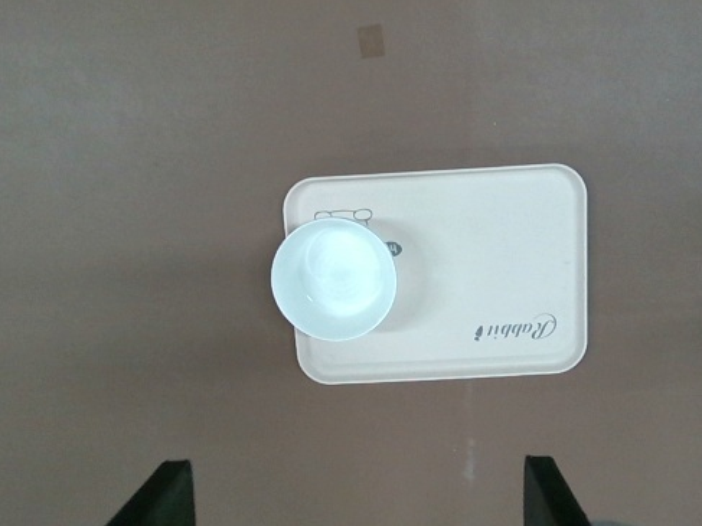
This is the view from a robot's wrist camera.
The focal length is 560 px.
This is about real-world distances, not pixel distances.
dist point x=534, y=355 to point x=526, y=104	10.2in
dist point x=662, y=360 to the tray near x=509, y=237	8.5in
est. distance point x=669, y=433 to point x=686, y=463	1.7in
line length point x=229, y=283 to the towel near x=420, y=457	Not in the image
